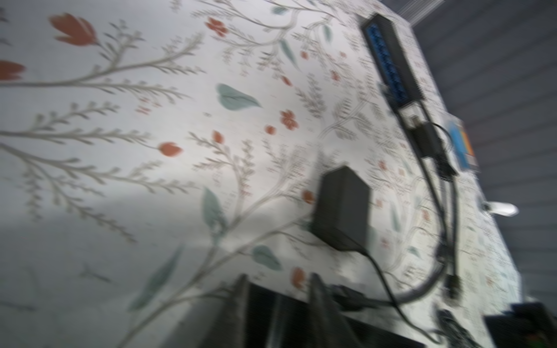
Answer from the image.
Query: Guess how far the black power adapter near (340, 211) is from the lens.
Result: 130 mm
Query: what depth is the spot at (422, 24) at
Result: 571 mm
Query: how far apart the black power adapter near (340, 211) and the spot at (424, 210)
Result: 218 mm
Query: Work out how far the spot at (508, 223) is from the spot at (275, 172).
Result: 738 mm
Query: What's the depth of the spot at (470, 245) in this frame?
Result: 352 mm
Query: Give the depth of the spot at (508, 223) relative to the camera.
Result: 523 mm
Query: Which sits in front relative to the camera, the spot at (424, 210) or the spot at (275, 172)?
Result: the spot at (275, 172)
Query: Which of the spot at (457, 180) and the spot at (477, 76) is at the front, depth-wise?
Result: the spot at (457, 180)
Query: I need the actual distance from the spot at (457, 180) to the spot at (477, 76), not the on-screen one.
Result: 303 mm
